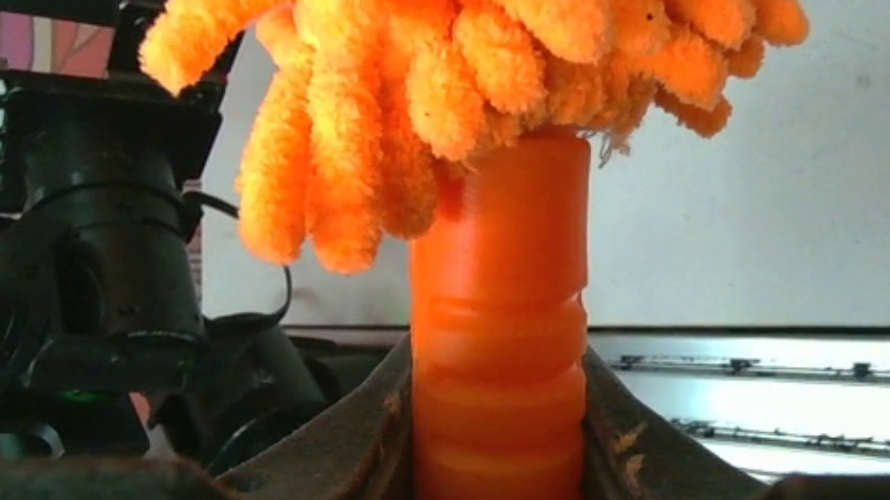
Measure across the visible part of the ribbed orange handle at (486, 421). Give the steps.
Actual size: about 2.3 cm
Opposite edges: (415, 421), (580, 423)
Size in pixels = sqrt((580 - 415)^2 + (423 - 421)^2) = 165 px
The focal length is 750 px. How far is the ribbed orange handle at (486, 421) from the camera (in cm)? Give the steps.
Distance from the camera = focal length * actual size / size in pixels = 750 * 2.3 / 165 = 10.5 cm
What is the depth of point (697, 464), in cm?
8.4
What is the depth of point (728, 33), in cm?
9.2
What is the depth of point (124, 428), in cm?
30.3
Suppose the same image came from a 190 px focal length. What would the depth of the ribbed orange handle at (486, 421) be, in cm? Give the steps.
Distance from the camera = focal length * actual size / size in pixels = 190 * 2.3 / 165 = 2.6 cm
